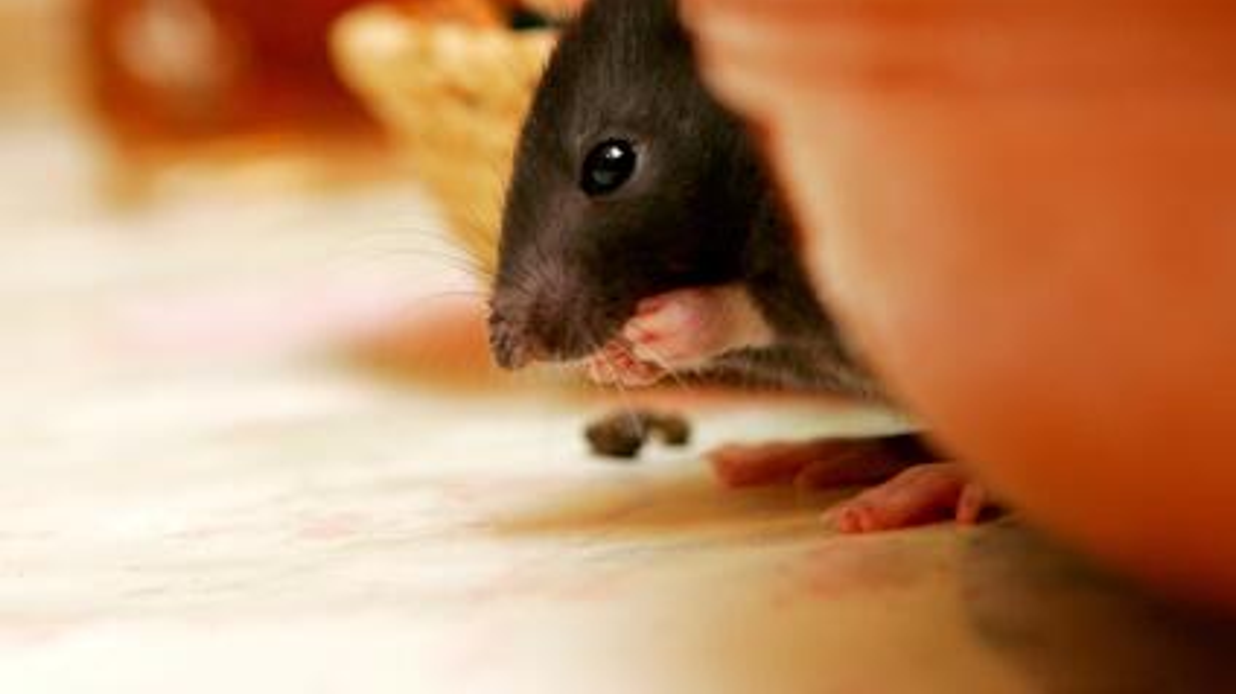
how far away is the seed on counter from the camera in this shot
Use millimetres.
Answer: 543 mm
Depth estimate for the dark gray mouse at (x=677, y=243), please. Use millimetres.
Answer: 491 mm
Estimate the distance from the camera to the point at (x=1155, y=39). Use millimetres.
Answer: 352 mm
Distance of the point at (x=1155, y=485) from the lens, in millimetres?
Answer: 373 mm
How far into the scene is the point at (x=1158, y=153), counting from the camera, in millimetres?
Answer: 357 mm
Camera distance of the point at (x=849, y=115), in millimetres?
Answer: 375 mm
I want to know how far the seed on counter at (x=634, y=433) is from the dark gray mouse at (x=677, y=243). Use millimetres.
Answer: 61 mm
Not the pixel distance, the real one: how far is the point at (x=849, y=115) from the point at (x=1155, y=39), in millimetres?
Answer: 38 mm
